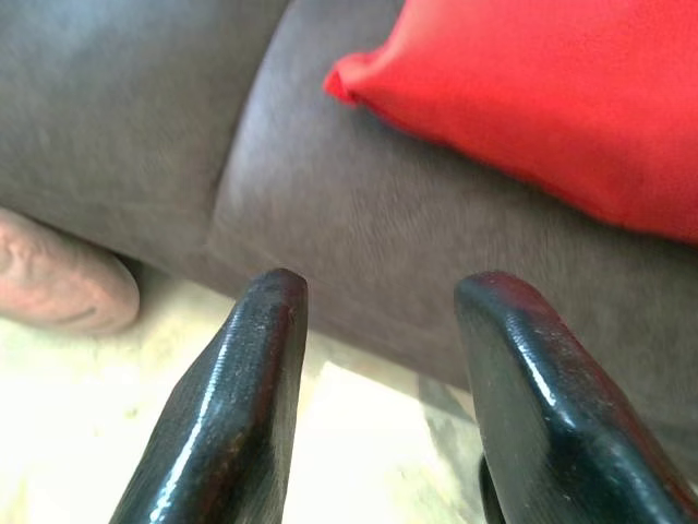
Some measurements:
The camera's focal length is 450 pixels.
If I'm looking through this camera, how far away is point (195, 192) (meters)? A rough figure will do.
0.36 m
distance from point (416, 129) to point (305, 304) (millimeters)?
185 mm
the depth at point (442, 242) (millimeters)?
272 mm
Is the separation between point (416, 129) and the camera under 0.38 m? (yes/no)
yes
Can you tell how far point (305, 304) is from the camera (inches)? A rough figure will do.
4 in
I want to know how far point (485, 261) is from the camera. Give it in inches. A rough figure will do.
10 in
